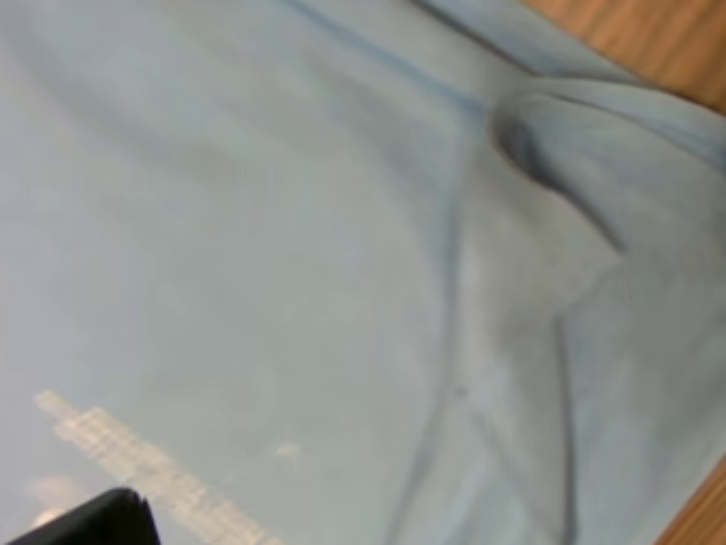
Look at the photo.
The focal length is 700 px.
Looking through the camera, point (712,304) is about 19.1cm away.
Relative to the camera, point (319,174) sits at a depth of 23.6cm.
The segment joining point (658,88) and point (641,499) has a length of 13.3cm.
From the lens, point (641,499) is about 22.0cm away.
Checking point (58,394) against point (658,88), the one with less depth is point (658,88).
From point (319,174) to point (641,460) it is 14.3cm.
